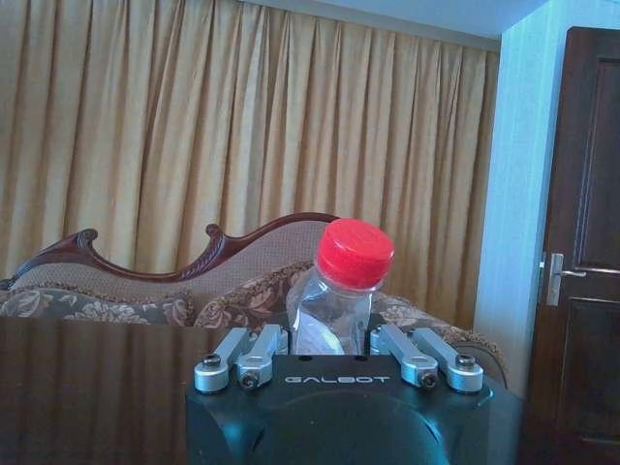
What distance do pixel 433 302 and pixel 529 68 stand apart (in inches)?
60.51

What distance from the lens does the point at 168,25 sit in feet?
7.41

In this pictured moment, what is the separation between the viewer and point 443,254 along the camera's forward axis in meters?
2.66

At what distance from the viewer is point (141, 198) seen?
7.411 feet

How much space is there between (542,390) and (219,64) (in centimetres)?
246.1

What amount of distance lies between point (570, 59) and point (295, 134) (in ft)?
4.77

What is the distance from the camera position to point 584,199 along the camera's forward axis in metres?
1.69

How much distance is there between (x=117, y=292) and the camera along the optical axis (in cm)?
165.3

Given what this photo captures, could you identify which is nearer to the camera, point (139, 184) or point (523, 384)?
point (523, 384)

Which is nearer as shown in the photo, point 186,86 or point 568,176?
point 568,176

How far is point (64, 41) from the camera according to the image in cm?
216.1

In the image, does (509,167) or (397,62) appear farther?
(397,62)

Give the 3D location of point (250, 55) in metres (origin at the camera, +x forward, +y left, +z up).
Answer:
(2.336, 0.341, 1.109)

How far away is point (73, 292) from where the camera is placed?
1512 mm

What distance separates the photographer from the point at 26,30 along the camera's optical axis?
212.4 cm

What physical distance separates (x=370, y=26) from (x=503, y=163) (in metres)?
1.25

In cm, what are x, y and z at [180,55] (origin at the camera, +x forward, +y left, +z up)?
(229.0, 75.9, 108.9)
